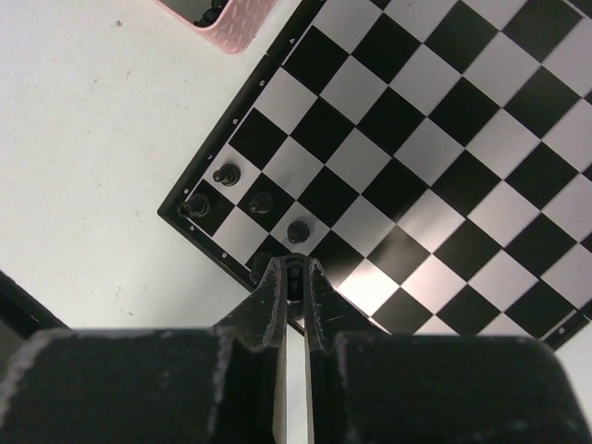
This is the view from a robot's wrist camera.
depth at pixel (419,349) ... 0.03 meters.
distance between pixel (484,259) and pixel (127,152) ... 0.28 meters.
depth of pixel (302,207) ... 0.25 meters.
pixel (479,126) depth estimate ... 0.22 meters.
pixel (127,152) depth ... 0.29 meters.
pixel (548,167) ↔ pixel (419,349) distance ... 0.24 meters.
